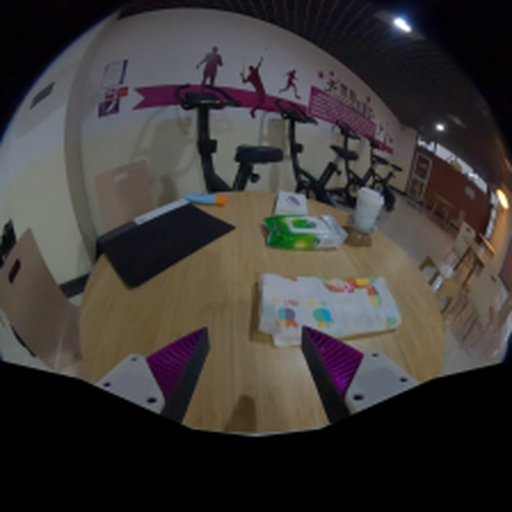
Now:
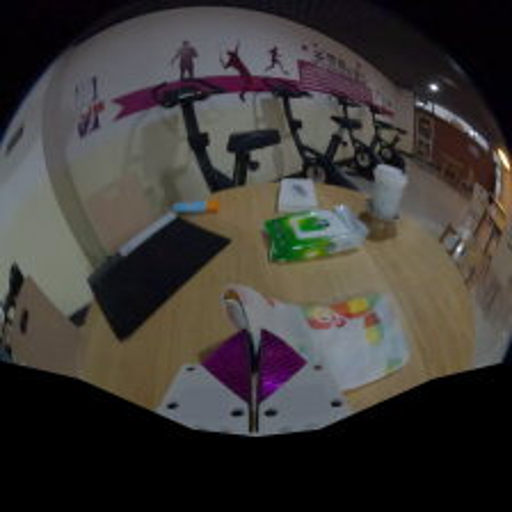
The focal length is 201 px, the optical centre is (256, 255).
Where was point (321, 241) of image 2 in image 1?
[308, 236]
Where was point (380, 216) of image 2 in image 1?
[358, 227]
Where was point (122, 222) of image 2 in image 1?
[123, 206]
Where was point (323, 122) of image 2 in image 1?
[322, 149]
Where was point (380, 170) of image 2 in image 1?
[363, 191]
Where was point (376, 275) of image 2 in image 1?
[350, 268]
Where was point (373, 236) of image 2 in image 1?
[351, 242]
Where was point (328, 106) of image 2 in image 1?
[330, 135]
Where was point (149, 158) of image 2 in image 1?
[156, 154]
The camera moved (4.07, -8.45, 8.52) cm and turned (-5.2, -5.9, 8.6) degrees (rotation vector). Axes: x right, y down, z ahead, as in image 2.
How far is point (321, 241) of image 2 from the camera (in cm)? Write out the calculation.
Match in image 1: (308, 236)
Lens distortion: small
With the camera's turn undone = (308, 236) rotated by (5.2, 5.9, -8.6) degrees = (327, 207)
Parallax in y = 207 - 241 = -34 px
Pixels from centre = 207 - 255 = -48 px
Depth = (focal length * move down - pixels from centre * move ahead) / parallax = (201 * (-8.45) - (-48) * 8.52) / (-34) = (-1698.45 - (-408.96)) / (-34) = -1289.49 / (-34) = 37.9 cm
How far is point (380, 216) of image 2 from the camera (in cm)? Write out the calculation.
Match in image 1: (358, 227)
Lens distortion: too large to triangulate
Depth: about 42.6 cm
